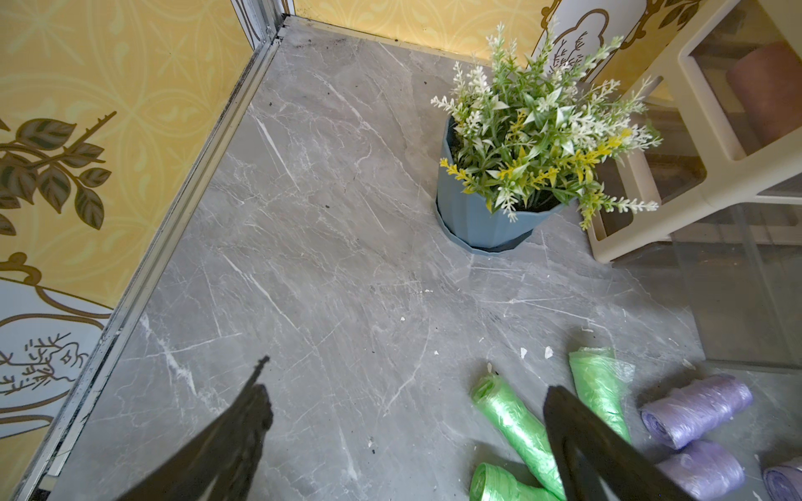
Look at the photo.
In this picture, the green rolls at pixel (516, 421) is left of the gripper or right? right
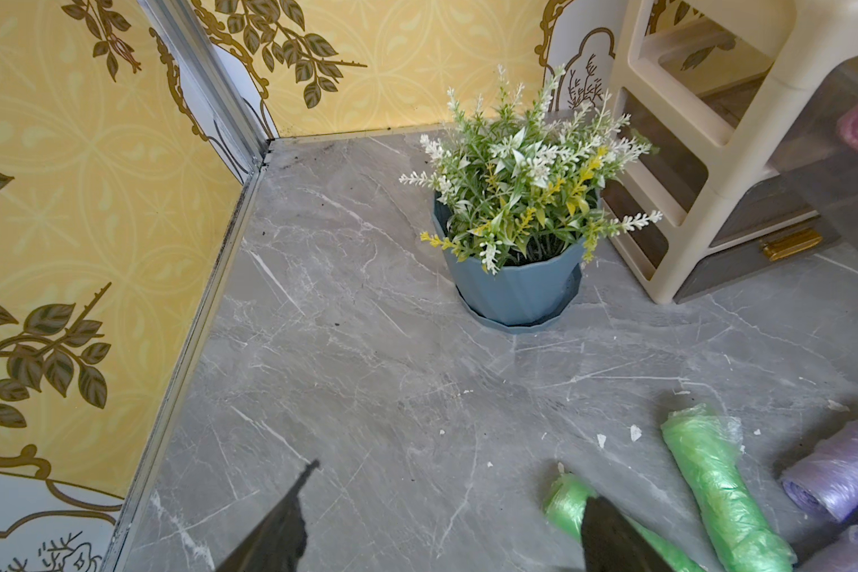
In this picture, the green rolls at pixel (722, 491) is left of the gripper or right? right
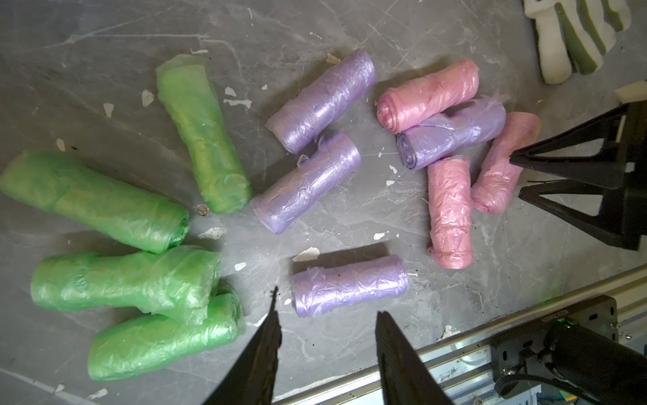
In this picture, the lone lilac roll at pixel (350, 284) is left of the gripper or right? right
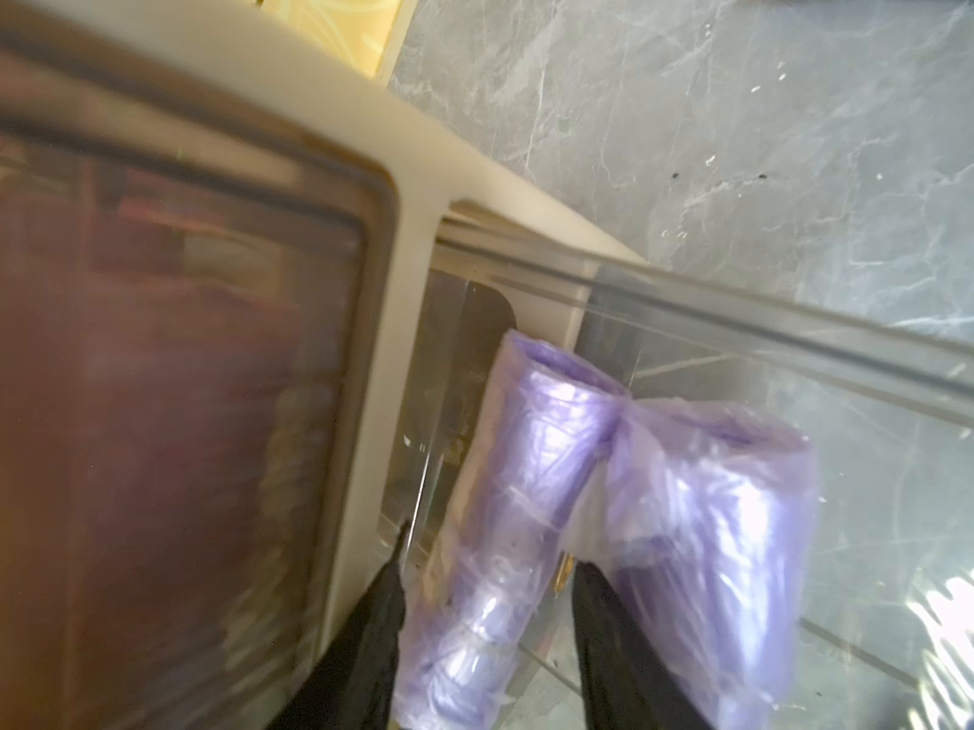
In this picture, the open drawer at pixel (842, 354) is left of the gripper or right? right
